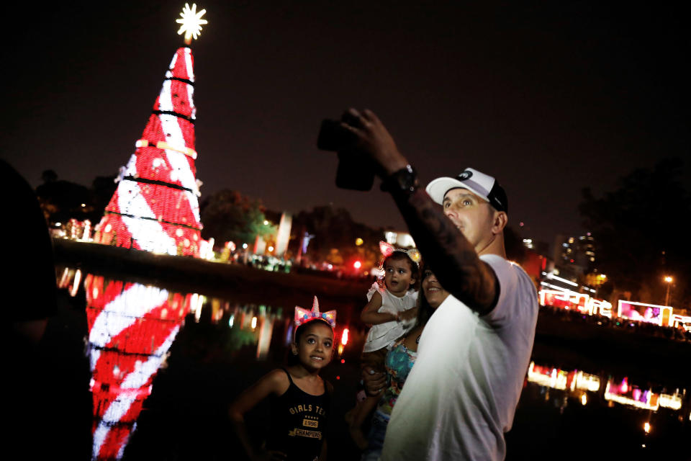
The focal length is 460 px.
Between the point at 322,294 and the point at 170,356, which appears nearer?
the point at 170,356

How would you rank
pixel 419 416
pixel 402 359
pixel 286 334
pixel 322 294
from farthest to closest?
pixel 322 294 → pixel 286 334 → pixel 402 359 → pixel 419 416

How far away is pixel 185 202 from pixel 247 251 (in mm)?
25288

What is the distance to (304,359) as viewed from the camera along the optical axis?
328cm

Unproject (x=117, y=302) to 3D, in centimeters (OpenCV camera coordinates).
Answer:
(-587, 186, 1184)

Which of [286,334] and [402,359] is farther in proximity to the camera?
[286,334]

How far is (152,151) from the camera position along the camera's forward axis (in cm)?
2689

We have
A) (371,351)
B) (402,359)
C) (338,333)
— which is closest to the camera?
(402,359)

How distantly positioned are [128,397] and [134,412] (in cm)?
44

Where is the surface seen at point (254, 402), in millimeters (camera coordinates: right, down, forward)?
(-596, 1123, 3008)

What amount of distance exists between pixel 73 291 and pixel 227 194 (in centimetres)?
4275

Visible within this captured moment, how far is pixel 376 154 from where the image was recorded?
1.44 metres

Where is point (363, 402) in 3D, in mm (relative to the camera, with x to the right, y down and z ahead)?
(132, 1230, 3293)

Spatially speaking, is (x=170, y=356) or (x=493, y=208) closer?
(x=493, y=208)

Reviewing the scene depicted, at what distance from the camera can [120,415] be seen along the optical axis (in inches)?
183

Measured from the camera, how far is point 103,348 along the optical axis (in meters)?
7.03

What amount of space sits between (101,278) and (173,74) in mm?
14606

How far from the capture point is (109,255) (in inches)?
963

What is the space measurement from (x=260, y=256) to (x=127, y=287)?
90.9 ft

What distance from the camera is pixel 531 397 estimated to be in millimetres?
9141

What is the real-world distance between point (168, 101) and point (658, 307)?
3661cm

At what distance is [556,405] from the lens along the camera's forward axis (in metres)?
8.69

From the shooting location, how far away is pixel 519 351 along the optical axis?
176cm
